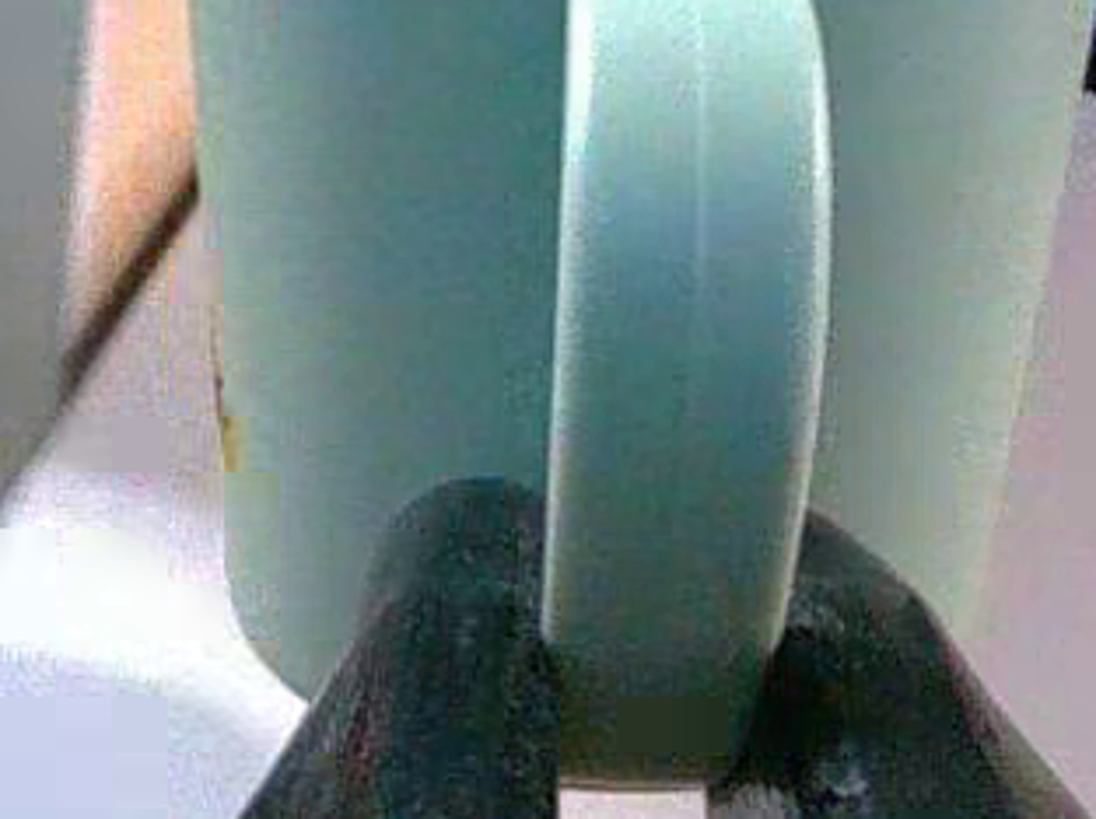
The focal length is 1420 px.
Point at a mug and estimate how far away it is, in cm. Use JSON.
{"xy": [639, 61], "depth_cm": 7.3}
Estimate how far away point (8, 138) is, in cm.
26.2
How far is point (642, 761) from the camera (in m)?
0.077
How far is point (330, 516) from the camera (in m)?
0.119
